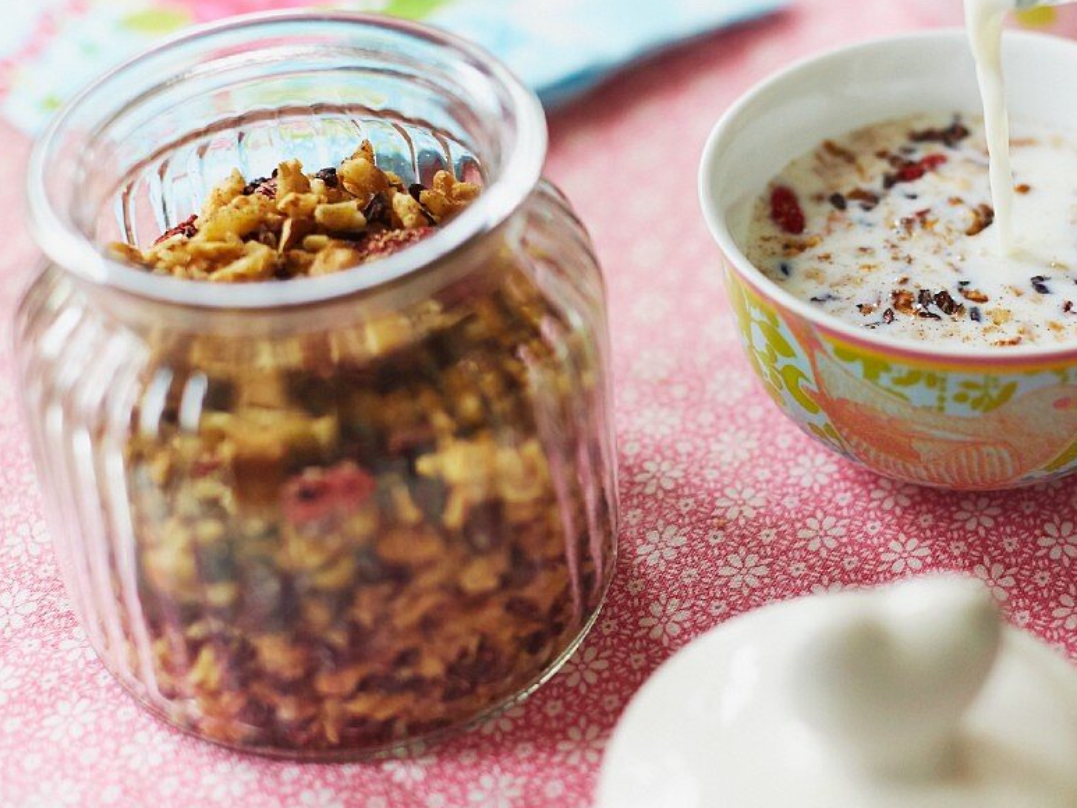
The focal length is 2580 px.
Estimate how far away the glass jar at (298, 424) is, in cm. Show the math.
Edge pixels: (316, 11), (316, 758)
Real span ≈ 14.9 cm
Span in pixels = 758 − 11 = 747 px
Depth = focal length × real span ÷ span in pixels = 2580 × 14.9 ÷ 747 = 51.5 cm
